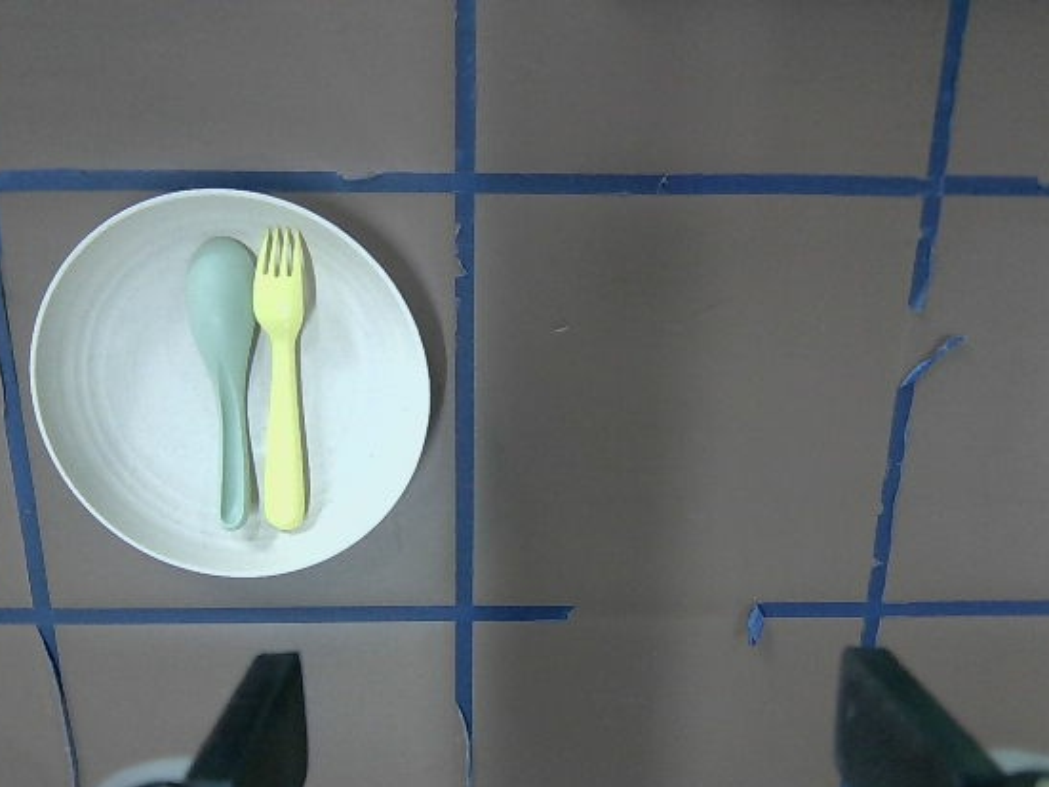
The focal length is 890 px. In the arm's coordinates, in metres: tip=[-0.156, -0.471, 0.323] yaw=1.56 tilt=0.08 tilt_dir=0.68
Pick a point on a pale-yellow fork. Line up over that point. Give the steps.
Pale-yellow fork: at (282, 382)
Spot straight below the gripper: (509, 366)
Gap right in the picture ≈ -0.118 m
Gap up in the picture ≈ -0.003 m
Picture right, in the arm's axes = (cos(yaw), sin(yaw)) = (cos(1.56), sin(1.56)) = (0.011, 1.000)
Picture up, in the arm's axes = (-sin(yaw), cos(yaw)) = (-1.000, 0.011)
Move = gap right × picture right + gap up × picture up = -0.118 × (0.011, 1.000) + (-0.003) × (-1.000, 0.011) = (0.002, -0.118) m
Target = tip + move = (-0.156, -0.471) + (0.002, -0.118) = (-0.154, -0.589) m
Distance to move = √(0.002² + (-0.118)²) = 0.118 m
Lined up already (within 0.02 m)? 0.118 ≥ 0.02, so no
